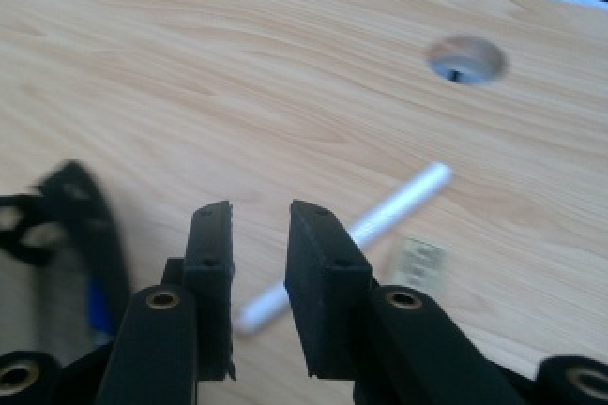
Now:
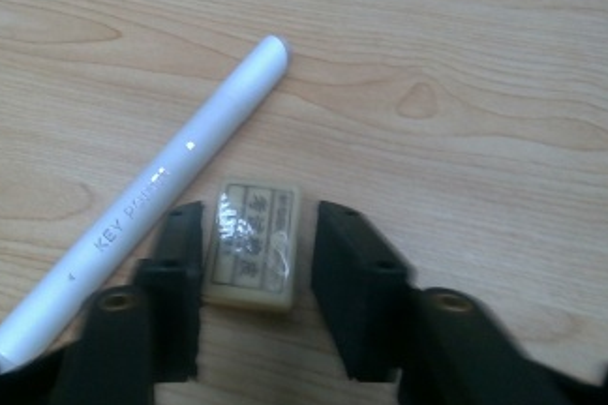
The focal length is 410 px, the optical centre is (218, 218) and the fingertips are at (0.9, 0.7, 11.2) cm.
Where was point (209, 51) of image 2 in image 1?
[396, 161]
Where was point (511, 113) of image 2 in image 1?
[586, 235]
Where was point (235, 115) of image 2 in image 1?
[414, 203]
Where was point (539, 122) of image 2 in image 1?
[604, 245]
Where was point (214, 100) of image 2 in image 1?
[402, 192]
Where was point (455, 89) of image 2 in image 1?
[550, 213]
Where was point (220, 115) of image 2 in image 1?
[405, 202]
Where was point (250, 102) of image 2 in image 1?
[423, 197]
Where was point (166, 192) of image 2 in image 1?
[370, 236]
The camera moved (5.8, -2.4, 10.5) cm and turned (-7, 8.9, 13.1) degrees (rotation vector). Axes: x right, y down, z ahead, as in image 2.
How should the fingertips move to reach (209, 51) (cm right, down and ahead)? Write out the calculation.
Match in image 1: (396, 161)
Lens distortion: small
With the camera's turn undone = (396, 161) rotated by (7, -8.9, -13.1) degrees = (307, 82)
Disparity in x = 307 - 209 = 98 px
Pixels from centre = 307 - 218 = 89 px
Depth = (focal length * move right - pixels from centre * move ahead) / disparity = (410 * 5.8 - 89 * 10.5) / 98 = (2378 - 934.5) / 98 = 1443.5 / 98 = 14.7 cm
Right of the camera = (x - centre x) * depth / focal length = (209 - 218) * 14.7 / 410 = -0.3 cm
Down from the camera = (y - centre y) * depth / focal length = (51 - 218) * 14.7 / 410 = -6.0 cm
From the fingertips = (right, down, depth) - fingertips = (-0.3, -6.0, 14.7) - (0.9, 0.7, 11.2) = (-1.2, -6.7, 3.5) cm
Between the fingers? no
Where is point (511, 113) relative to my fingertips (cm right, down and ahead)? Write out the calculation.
Match in image 1: (586, 235)
Lens distortion: small, but the point shifts too little to triangulate reliably
Depth by eye ≈ 12.5 cm
Right of the camera = (x - centre x) * depth / focal length = (511 - 218) * 12.5 / 410 = 8.9 cm
Down from the camera = (y - centre y) * depth / focal length = (113 - 218) * 12.5 / 410 = -3.2 cm
From the fingertips = (right, down, depth) - fingertips = (8.9, -3.2, 12.5) - (0.9, 0.7, 11.2) = (8.0, -3.9, 1.3) cm
Between the fingers? no
